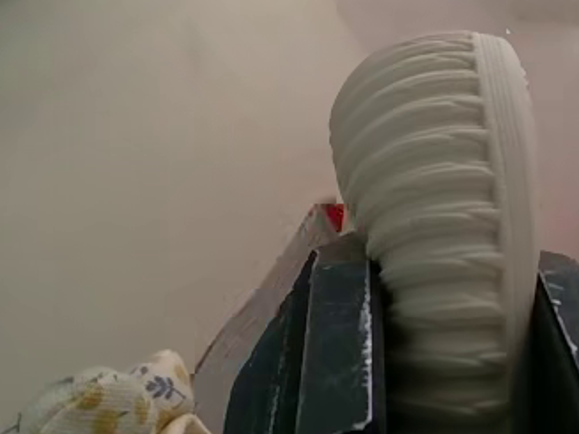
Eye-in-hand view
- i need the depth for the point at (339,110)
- From the lens, the point at (339,110) is about 96 mm away.
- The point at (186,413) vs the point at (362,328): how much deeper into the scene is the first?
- Taking the point at (362,328) as the reference, the point at (186,413) is farther away by 58 mm.
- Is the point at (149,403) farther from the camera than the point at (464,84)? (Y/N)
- Y
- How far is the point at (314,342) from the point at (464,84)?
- Measured in 3D, the distance from the point at (314,342) to the point at (464,84) is 36 mm.
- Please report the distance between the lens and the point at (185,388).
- From where the picture was taken, the point at (185,388) is about 127 mm away.
